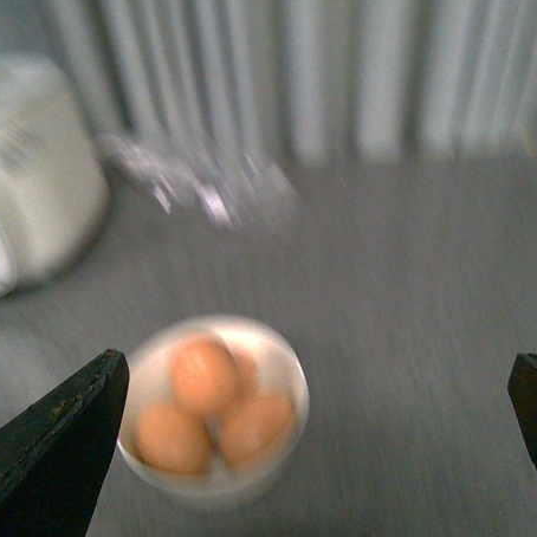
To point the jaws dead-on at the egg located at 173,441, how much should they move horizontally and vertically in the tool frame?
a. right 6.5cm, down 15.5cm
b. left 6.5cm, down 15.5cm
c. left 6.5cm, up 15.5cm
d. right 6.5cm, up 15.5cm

b

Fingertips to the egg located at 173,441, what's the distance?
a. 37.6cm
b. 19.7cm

b

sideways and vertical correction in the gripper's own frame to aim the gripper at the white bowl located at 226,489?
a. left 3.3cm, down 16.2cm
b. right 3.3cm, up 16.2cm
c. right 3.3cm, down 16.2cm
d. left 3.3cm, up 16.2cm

a

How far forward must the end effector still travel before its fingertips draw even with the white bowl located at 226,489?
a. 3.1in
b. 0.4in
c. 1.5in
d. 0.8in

a

